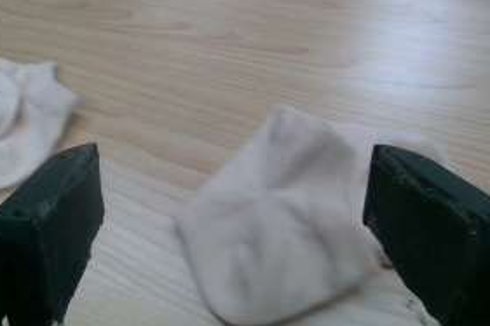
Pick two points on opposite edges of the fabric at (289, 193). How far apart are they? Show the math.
True span ~ 8.1 cm
Edges: (241, 148), (373, 272)
Apparent span = sqrt((373 - 241)**2 + (272 - 148)**2) = 181 px
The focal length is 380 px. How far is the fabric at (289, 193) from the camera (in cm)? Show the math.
Depth = focal length * true span / apparent span = 380 * 8.1 / 181 = 17.0 cm
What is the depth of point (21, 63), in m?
0.264
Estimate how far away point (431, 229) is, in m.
0.074
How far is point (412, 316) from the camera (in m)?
0.147
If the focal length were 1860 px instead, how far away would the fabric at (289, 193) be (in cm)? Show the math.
Depth = focal length * true span / apparent span = 1860 * 8.1 / 181 = 83.2 cm
